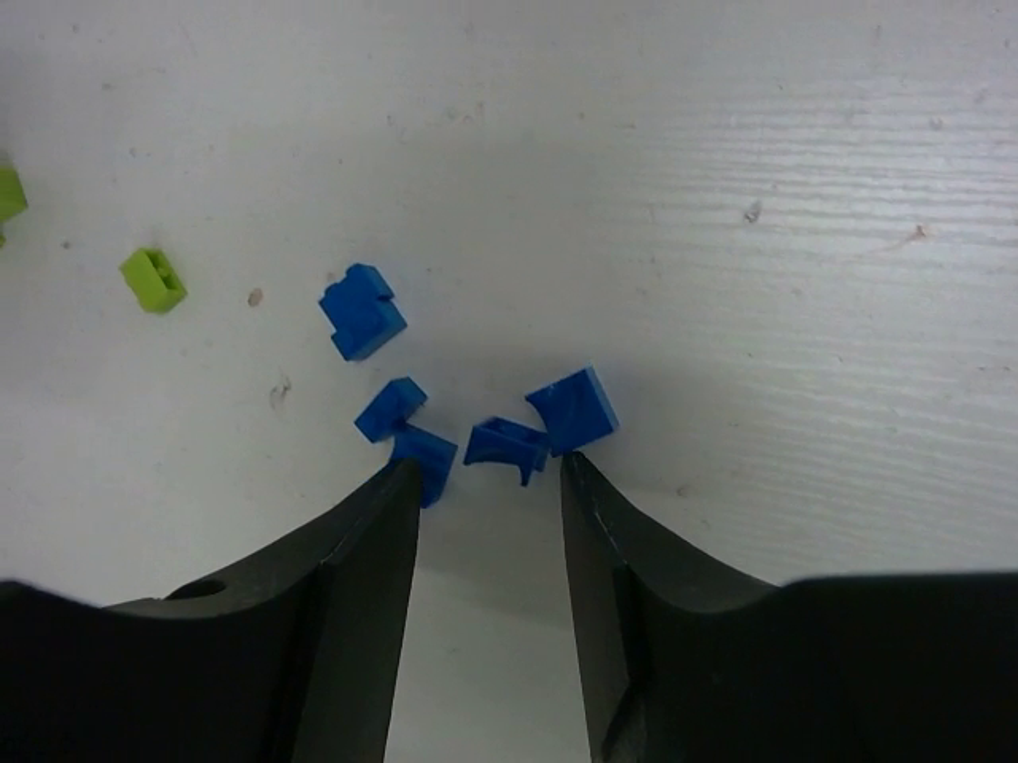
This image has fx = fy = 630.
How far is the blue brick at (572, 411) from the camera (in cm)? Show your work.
Real size ≈ 1.6 cm
Edge pixels: (546, 424), (607, 396)
Size in pixels = √((607 - 546)² + (424 - 396)²) = 67 px
Distance = focal length · real size / size in pixels = 630 · 1.6 / 67 = 15.0 cm
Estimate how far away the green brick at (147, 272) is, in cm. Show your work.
Real size ≈ 1.8 cm
Edge pixels: (135, 253), (170, 308)
Size in pixels = √((170 - 135)² + (308 - 253)²) = 65 px
Distance = focal length · real size / size in pixels = 630 · 1.8 / 65 = 17.4 cm
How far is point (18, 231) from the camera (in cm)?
19.6
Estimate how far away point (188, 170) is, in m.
0.176
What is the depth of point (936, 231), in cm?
12.6
